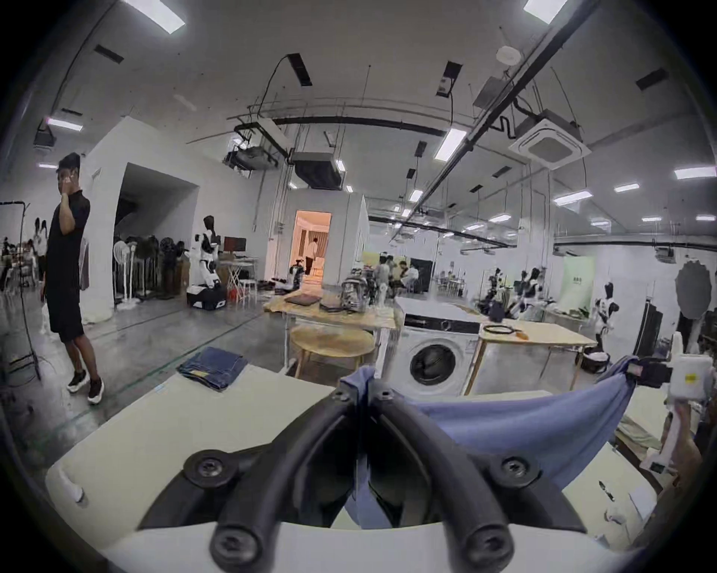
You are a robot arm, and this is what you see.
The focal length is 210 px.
Input: Find the depth of the point at (336, 312). A rough figure will do.
Output: 1.6 m
Input: What is the depth value of the point at (350, 258)? A rough figure will do.
Output: 6.2 m
Input: From the camera, how far is the point at (488, 150)? A rough figure will do.
Output: 4.9 m
Input: I'm checking: the point at (409, 345) further than 3.2 m from the camera? Reply YES or NO.
Output: NO
Input: How far does the camera sit from the point at (275, 169)? A rough figure will do.
Output: 5.3 m
